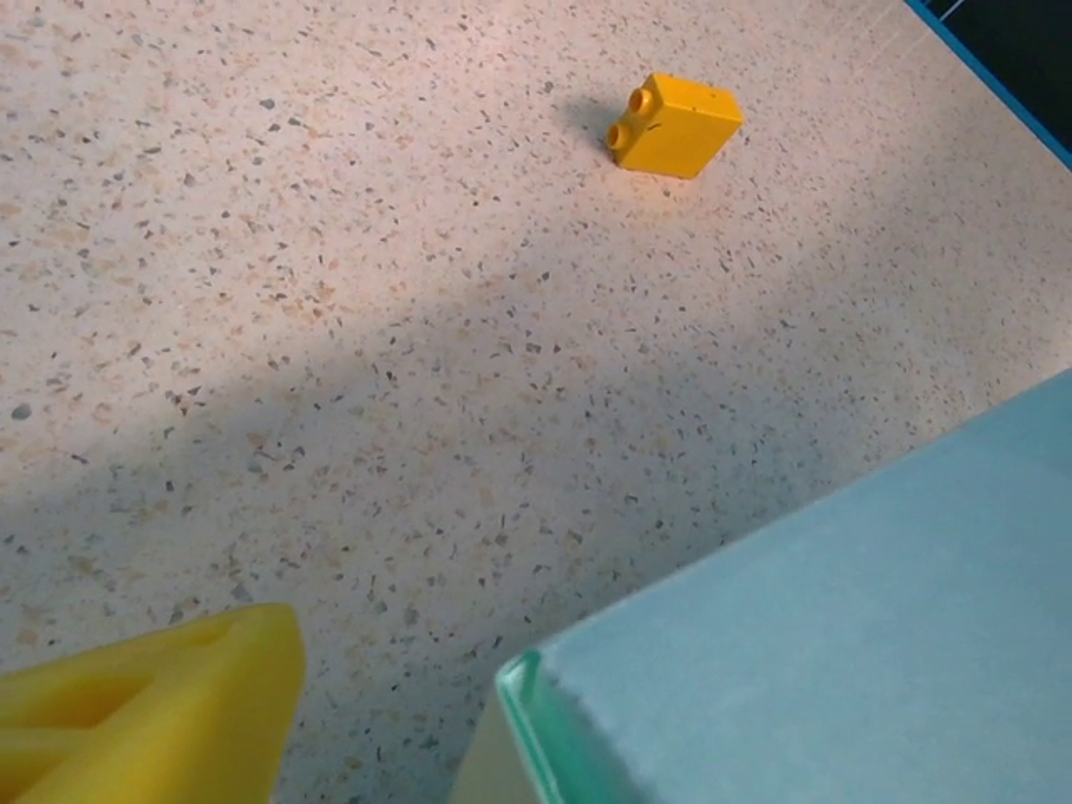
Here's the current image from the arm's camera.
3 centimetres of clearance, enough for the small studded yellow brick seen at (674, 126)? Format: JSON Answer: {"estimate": false}
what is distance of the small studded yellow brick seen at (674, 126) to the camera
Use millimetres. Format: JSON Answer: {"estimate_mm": 233}
